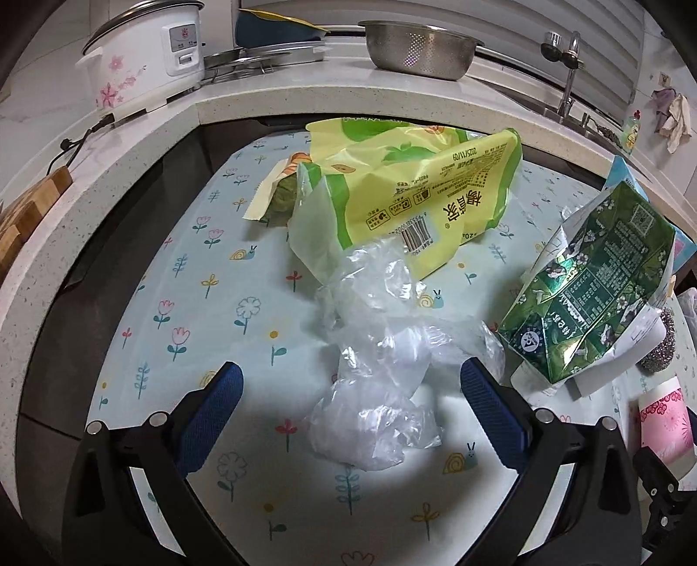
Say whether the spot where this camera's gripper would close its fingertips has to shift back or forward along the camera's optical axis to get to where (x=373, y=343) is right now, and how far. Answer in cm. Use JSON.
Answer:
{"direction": "back", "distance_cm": 3.3}

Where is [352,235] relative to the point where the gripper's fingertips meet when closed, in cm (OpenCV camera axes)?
(0.2, -6.0, 1.0)

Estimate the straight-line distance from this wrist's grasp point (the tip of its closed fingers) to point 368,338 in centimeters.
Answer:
3.4

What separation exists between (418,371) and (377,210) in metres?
0.082

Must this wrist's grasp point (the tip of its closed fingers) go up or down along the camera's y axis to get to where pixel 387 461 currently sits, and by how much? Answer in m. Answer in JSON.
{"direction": "down", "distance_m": 0.039}

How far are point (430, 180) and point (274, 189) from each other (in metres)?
0.110

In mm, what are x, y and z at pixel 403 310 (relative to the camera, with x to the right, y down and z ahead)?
(23, 12, 113)

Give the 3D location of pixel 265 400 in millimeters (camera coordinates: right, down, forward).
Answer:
(-43, 61, 124)

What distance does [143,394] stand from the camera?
117mm

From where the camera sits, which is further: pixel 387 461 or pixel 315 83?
pixel 315 83

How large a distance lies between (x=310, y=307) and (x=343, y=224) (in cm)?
5.7

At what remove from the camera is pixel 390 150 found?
6.49 inches

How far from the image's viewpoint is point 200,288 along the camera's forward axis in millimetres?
170

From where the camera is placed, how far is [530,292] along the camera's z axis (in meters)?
0.116

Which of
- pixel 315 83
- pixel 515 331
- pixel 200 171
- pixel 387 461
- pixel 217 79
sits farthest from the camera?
pixel 217 79

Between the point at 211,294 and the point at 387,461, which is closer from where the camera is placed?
the point at 387,461

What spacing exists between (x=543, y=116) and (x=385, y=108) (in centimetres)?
34.3

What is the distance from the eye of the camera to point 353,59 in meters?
0.564

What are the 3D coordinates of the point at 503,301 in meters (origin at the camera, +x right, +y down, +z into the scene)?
(0.105, 0.013, 0.162)

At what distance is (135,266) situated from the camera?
23.2 cm

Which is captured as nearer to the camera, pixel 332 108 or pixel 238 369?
pixel 238 369

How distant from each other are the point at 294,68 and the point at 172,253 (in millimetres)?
496

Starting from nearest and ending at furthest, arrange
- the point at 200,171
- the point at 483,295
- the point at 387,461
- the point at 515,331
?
the point at 387,461
the point at 515,331
the point at 483,295
the point at 200,171

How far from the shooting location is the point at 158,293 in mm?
166

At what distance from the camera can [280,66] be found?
480mm

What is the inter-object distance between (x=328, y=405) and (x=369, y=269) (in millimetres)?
60

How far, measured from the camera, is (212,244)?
0.650ft
